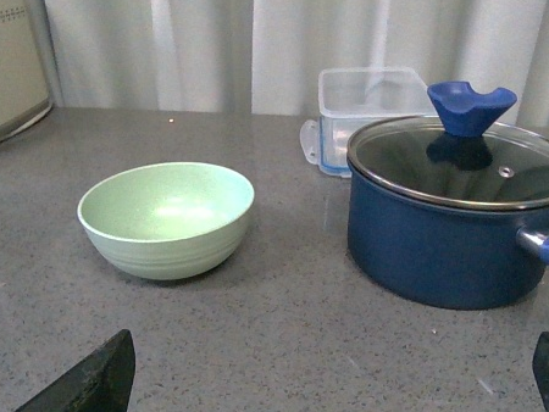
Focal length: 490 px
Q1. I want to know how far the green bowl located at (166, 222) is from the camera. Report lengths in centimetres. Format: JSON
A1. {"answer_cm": 43.4}

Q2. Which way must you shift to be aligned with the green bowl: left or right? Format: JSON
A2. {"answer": "left"}

